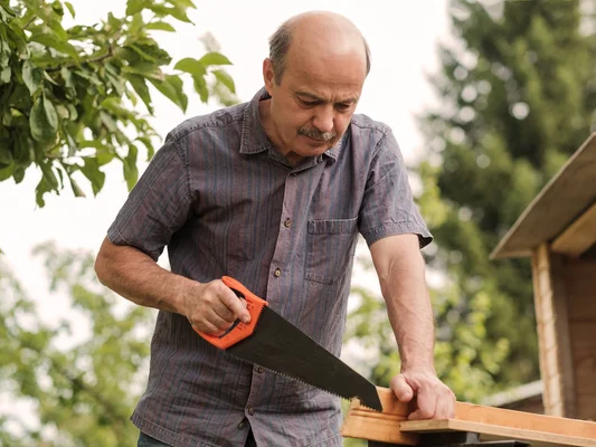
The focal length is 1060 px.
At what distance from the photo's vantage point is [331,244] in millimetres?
3453

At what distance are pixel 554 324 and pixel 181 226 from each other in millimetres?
5054

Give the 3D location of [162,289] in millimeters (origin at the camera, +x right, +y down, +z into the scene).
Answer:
(-410, 202, 3224)

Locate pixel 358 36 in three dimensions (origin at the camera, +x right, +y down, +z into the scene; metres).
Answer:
(0.19, -0.58, 3.27)

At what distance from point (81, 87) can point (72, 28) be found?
244 mm

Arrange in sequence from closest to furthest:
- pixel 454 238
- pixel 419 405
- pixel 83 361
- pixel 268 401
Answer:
pixel 419 405 → pixel 268 401 → pixel 83 361 → pixel 454 238

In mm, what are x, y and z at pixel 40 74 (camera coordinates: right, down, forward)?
(-963, -559, 3983)

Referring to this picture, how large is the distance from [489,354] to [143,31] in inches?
561

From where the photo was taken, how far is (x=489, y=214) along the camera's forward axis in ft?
113

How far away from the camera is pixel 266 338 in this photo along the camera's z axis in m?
2.98

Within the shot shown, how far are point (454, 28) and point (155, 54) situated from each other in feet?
112

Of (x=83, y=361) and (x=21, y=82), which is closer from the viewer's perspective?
(x=21, y=82)

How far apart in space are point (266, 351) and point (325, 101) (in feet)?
2.48

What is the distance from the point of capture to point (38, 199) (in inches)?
177

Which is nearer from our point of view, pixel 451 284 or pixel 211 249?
pixel 211 249

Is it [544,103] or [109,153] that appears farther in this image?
[544,103]

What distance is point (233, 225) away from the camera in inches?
135

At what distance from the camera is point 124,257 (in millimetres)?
3425

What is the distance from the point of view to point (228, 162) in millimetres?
3473

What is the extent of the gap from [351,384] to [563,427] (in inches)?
23.3

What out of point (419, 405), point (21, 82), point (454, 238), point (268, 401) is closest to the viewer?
point (419, 405)

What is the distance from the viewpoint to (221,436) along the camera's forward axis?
3.31 meters

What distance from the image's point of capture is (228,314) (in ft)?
9.66
